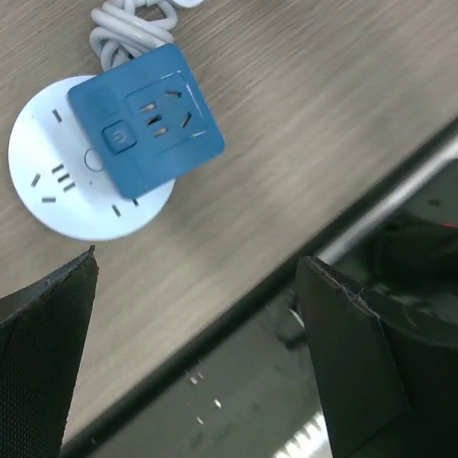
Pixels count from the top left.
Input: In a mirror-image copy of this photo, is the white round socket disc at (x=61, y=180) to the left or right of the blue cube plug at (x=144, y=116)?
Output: Right.
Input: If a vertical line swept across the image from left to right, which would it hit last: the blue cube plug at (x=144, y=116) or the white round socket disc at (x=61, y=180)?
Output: The blue cube plug.
